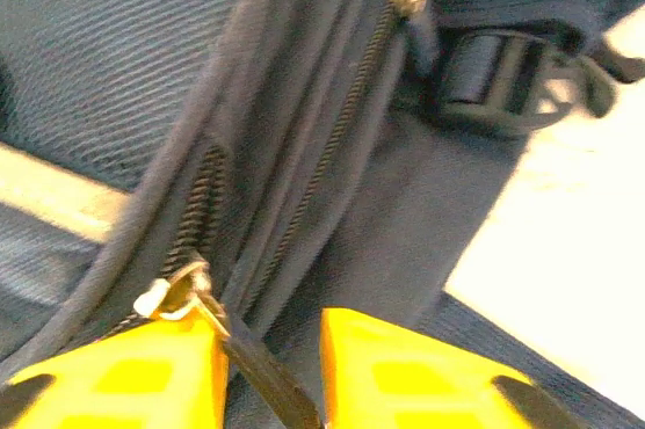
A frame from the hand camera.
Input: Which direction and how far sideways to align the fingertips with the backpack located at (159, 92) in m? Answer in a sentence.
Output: The lateral move that lines the hand up with the backpack is 0.023m to the left.
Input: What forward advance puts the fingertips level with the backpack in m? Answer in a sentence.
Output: Counting only the direction the gripper points, the backpack is ahead of the jaw tips by 0.017m.
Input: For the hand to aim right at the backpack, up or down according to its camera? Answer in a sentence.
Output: To face the backpack head-on, the arm should shift in its camera frame up.
